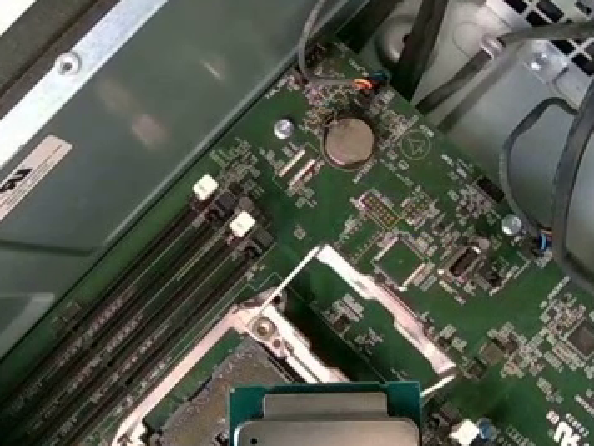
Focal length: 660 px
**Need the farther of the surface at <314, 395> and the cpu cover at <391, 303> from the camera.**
cpu cover at <391, 303>

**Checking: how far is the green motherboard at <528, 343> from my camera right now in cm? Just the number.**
26.8

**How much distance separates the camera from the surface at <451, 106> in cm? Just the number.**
29.0

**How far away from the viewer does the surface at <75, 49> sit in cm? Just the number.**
12.5

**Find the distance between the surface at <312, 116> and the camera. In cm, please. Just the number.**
27.6

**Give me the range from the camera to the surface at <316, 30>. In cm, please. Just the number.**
26.8

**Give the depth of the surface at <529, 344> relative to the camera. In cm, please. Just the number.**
26.8

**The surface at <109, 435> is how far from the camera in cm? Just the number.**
26.6

